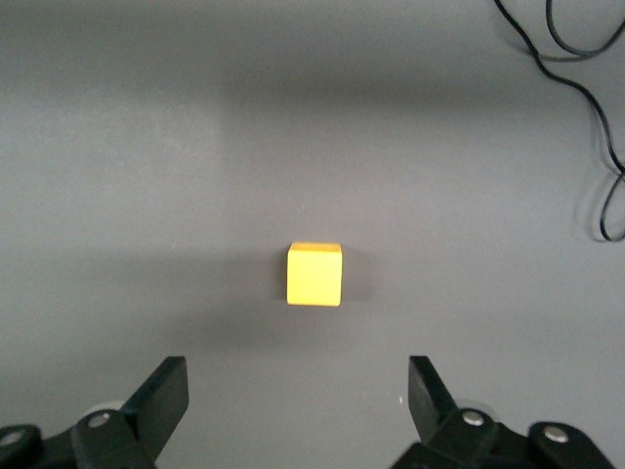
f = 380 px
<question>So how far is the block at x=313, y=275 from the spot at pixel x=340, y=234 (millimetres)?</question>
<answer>63</answer>
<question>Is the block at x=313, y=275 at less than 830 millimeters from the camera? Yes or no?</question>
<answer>yes</answer>
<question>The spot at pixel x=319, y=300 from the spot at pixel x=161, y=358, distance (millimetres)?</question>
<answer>198</answer>
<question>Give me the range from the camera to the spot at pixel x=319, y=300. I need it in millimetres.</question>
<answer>352</answer>
